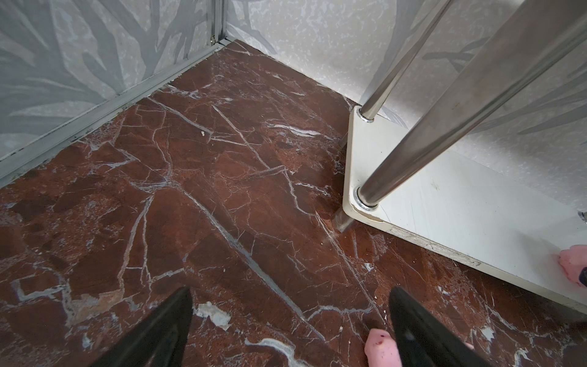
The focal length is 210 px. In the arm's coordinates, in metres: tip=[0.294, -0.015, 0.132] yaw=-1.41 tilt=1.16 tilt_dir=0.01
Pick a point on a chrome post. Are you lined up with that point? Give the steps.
Chrome post: at (530, 42)
Where the gripper would land if lowered straight down: (245, 329)
Gap right in the image ≈ 0.094 m
Gap up in the image ≈ 0.096 m
Image right, in the arm's axes = (cos(yaw), sin(yaw)) = (cos(-1.41), sin(-1.41)) = (0.160, -0.987)
Image up, in the arm's axes = (-sin(yaw), cos(yaw)) = (0.987, 0.160)
Move = gap right × image right + gap up × image up = 0.094 × (0.160, -0.987) + 0.096 × (0.987, 0.160) = (0.110, -0.077) m
Target = tip + move = (0.294, -0.015) + (0.110, -0.077) = (0.404, -0.092) m
Distance to move = √(0.110² + (-0.077)²) = 0.134 m
Lined up (within 0.02 m)? 0.134 ≥ 0.02, so no
